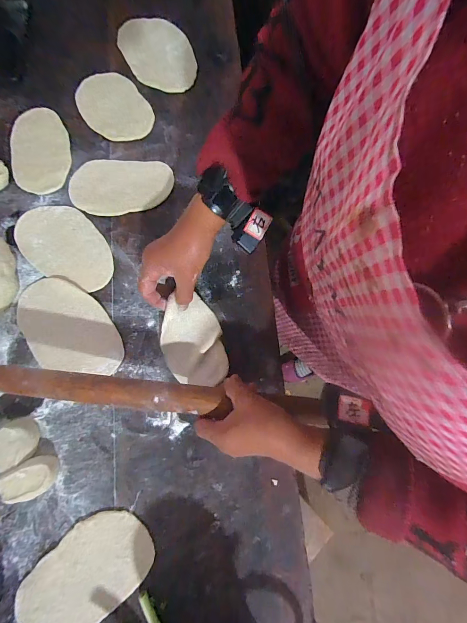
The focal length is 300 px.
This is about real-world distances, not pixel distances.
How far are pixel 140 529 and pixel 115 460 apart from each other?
3.36 inches

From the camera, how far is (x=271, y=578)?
36.1 centimetres

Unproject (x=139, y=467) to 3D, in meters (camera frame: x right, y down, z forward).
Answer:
(-0.117, 0.195, 0.380)

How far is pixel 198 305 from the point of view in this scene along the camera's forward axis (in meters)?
0.41

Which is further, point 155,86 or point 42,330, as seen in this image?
point 155,86

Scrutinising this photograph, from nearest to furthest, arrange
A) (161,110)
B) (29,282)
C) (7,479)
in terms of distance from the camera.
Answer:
(7,479)
(29,282)
(161,110)

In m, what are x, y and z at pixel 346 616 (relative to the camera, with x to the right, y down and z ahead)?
(0.395, 1.065, 1.060)

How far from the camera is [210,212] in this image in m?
0.32

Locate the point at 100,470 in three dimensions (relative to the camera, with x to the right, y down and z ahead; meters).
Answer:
(-0.167, 0.199, 0.380)

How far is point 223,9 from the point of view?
22.43 inches

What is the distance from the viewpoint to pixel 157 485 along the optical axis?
1.236ft

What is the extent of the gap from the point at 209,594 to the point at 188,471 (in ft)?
0.45

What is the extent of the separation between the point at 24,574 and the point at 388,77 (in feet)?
1.81

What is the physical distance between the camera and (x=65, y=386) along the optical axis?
12.82 inches

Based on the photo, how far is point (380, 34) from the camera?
0.12 m

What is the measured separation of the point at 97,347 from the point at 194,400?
164 millimetres

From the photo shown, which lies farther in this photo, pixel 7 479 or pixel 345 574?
pixel 345 574

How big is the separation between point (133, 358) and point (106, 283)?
111mm

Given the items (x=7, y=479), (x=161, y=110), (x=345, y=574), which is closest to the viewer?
(x=7, y=479)

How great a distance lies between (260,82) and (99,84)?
36.9cm

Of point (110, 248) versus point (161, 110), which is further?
point (161, 110)

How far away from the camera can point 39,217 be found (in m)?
0.44

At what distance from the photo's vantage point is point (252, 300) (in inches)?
16.65
